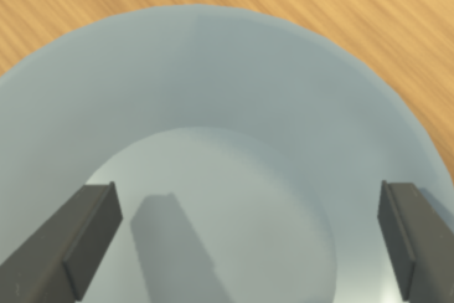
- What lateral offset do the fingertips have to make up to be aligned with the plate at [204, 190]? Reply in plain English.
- Seen from the wrist camera, the plate at [204, 190] is offset from the fingertips by 0.6 in left.
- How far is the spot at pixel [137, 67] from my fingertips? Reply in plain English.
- Straight-line range from the fingertips to the spot at pixel [137, 67]: 2.2 in.
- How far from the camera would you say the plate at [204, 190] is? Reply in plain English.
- The scene depth at the plate at [204, 190] is 5.4 in.
